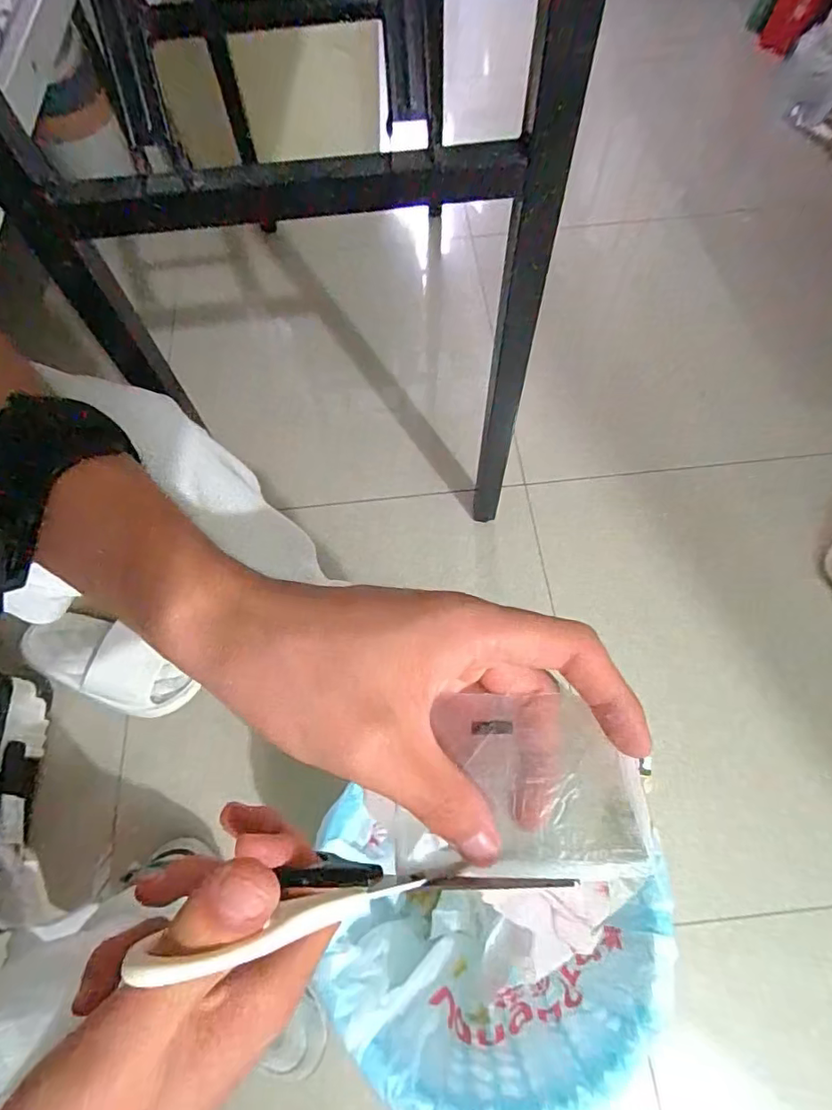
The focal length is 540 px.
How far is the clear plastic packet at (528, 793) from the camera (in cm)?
18.6
